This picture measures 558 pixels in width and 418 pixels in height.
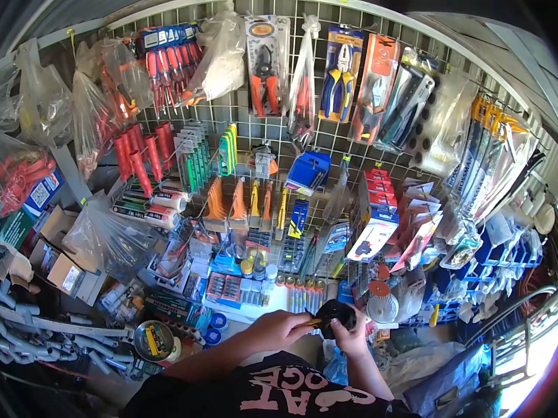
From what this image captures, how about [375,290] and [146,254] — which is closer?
[146,254]

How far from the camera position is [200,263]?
3.974 ft

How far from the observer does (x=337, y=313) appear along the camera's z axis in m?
0.368

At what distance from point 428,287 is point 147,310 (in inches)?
66.31

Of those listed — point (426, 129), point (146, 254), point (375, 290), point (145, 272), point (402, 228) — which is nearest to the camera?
point (426, 129)

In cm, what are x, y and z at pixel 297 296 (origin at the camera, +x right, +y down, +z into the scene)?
(12.0, 53.0, 123.4)

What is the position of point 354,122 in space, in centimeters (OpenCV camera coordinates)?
(20.6, -22.7, 51.5)

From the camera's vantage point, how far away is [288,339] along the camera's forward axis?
0.361 m

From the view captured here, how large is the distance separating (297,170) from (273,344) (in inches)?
18.82

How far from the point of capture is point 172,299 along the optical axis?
39.55 inches

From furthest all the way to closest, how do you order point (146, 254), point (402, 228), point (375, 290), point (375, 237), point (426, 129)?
point (375, 290), point (146, 254), point (402, 228), point (375, 237), point (426, 129)

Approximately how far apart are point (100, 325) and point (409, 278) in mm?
1609

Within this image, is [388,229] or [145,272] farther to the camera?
[145,272]

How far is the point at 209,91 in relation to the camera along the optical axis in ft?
1.188

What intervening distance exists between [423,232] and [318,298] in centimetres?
89.3

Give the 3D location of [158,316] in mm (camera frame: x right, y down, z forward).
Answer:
(-685, 637, 994)

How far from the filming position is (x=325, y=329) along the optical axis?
1.225ft

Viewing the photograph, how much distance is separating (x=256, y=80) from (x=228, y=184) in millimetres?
444

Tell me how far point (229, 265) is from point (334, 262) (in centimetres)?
60.0

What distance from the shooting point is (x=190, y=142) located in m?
0.538

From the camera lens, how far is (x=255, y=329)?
1.227 ft

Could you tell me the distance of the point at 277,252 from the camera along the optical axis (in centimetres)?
117.3

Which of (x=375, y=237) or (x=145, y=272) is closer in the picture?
(x=375, y=237)
